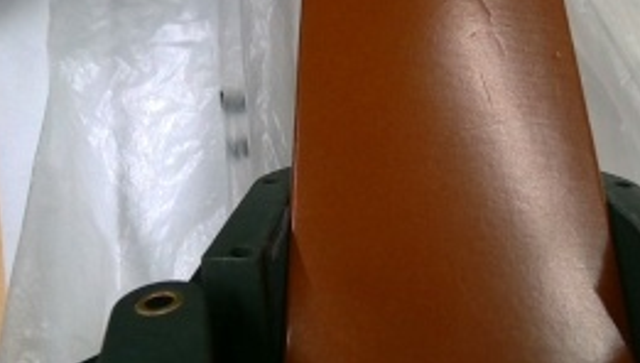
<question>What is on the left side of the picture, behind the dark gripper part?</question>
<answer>It is a sheet of crinkled, see-through plastic.</answer>
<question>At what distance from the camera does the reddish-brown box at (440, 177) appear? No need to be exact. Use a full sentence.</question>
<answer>Measured from the camera, the reddish-brown box at (440, 177) is 9 centimetres away.</answer>
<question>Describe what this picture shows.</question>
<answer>A glossy reddish-brown, box-like object sits between the dark jaws of a gripper, with crinkled clear plastic behind it.</answer>
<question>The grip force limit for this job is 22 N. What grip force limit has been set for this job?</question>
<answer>The grip force limit is 22 N.</answer>
